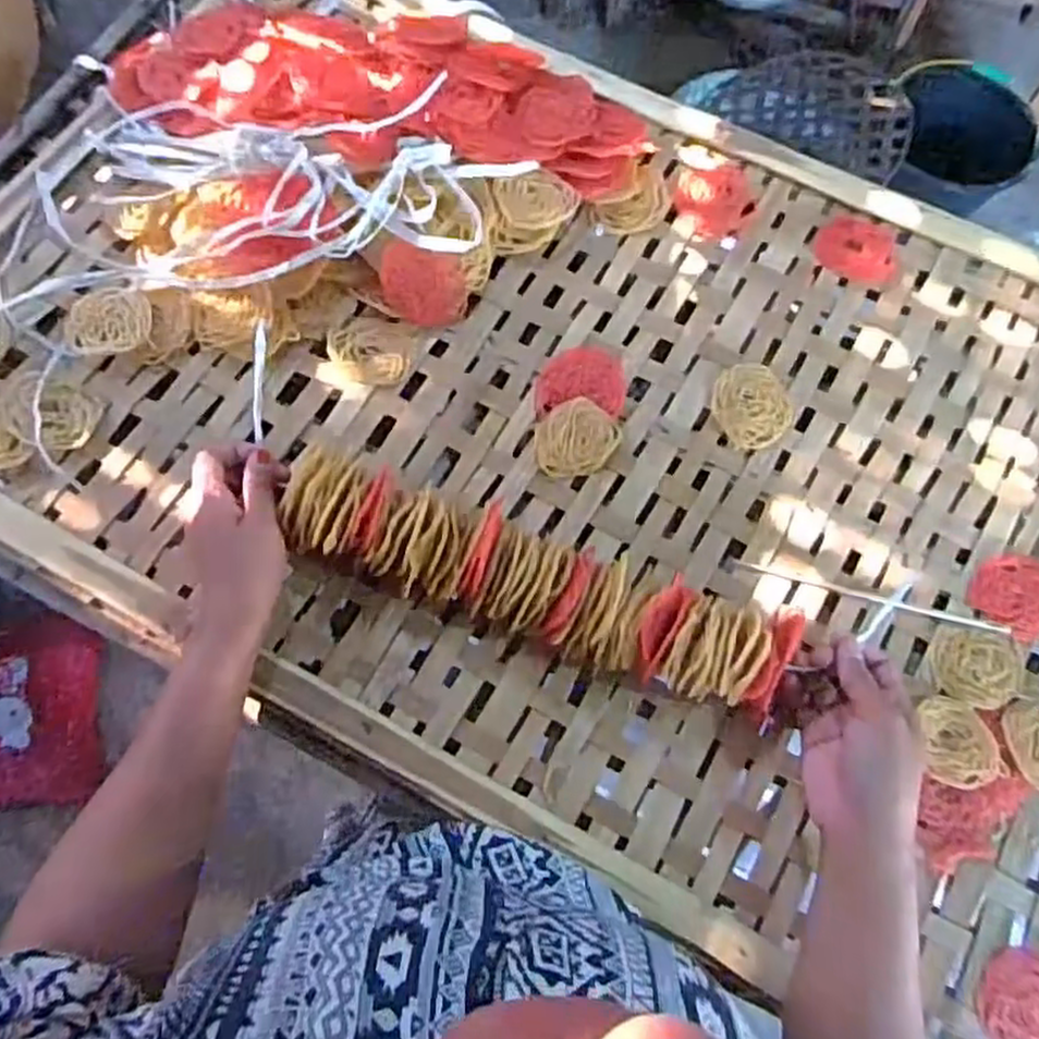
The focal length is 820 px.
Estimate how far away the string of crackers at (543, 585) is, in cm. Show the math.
Endpoints: (283, 491), (786, 671)
Real size: about 36.6 cm
Size in the image = sqrt((786 - 283)^2 + (671 - 491)^2) = 534 px
Depth = focal length * real size / size in the image = 820 * 36.6 / 534 = 56.2 cm
